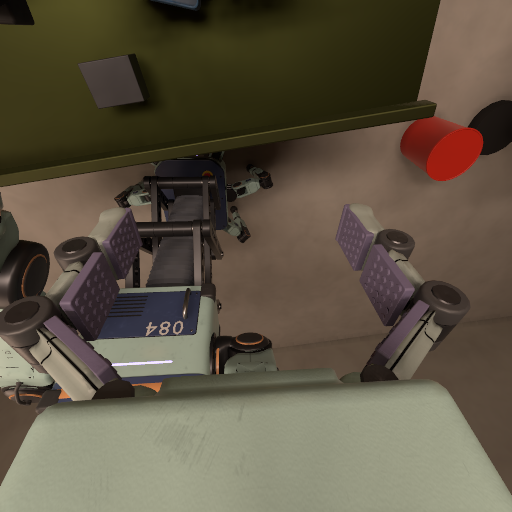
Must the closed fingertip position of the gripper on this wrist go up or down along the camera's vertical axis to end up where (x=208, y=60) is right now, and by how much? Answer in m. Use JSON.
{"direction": "up", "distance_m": 0.392}

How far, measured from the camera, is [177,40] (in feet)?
1.713

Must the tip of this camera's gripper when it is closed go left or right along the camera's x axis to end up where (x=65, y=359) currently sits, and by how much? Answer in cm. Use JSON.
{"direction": "left", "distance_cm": 4.2}

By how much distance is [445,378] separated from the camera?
2.290m

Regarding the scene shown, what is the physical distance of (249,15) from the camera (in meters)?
0.506

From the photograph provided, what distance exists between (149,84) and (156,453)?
696 mm

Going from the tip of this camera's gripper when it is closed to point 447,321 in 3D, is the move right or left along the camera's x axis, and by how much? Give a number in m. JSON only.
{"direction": "right", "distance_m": 0.070}

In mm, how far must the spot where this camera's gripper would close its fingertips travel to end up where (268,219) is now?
1574

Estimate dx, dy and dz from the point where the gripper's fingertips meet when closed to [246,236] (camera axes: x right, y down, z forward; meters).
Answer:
(-0.045, -0.091, 1.306)

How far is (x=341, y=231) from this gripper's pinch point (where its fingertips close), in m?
0.054

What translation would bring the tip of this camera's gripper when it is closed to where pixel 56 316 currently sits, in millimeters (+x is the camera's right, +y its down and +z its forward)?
(-52, 36, -60)

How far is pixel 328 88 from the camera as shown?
0.594 m

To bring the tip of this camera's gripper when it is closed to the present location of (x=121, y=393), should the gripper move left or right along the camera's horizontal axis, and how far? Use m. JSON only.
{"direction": "left", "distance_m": 0.018}

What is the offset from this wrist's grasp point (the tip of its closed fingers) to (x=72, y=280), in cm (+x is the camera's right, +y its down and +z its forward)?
(-5.6, 2.6, -4.8)

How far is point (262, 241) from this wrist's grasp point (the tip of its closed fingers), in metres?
1.671

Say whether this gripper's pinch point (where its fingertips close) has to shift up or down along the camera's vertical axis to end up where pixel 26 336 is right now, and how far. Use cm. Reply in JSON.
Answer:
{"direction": "down", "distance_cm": 4.0}

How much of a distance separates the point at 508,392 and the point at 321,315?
1.604 metres

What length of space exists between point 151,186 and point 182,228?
328 mm

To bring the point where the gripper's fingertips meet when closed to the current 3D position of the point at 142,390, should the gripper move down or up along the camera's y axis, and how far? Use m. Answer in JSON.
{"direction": "down", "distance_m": 0.049}

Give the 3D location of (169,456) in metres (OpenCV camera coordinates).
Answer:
(-0.013, 0.031, 0.041)
